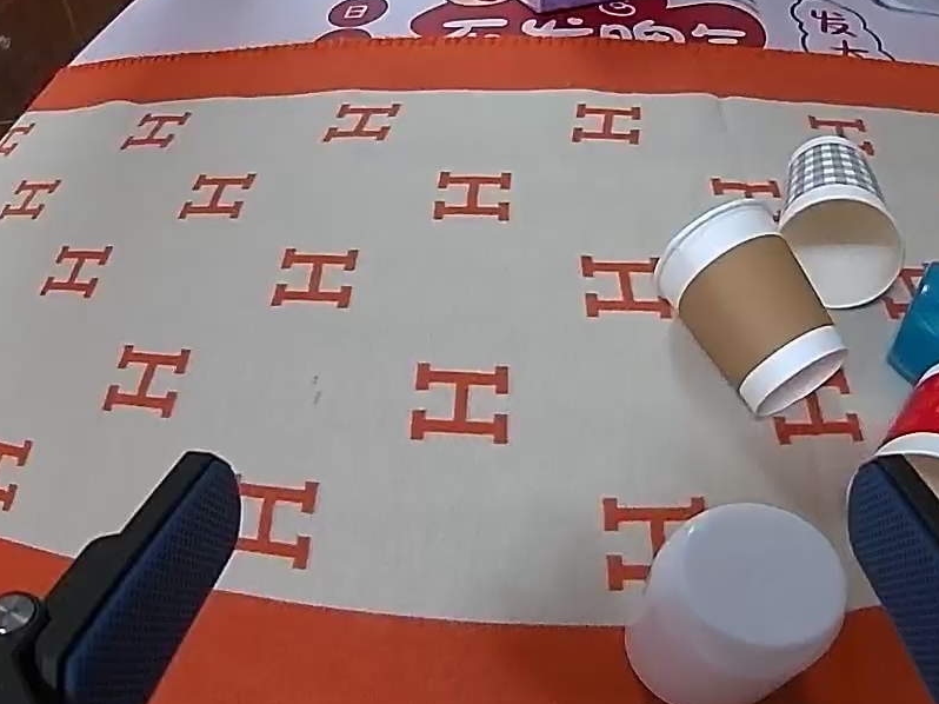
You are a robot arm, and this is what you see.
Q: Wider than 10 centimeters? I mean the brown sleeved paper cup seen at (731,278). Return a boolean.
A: False
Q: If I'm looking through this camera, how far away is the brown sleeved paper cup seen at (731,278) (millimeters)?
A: 319 millimeters.
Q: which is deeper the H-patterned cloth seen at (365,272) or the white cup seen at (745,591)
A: The H-patterned cloth.
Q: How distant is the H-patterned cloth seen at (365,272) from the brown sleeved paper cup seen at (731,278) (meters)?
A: 0.202 meters.
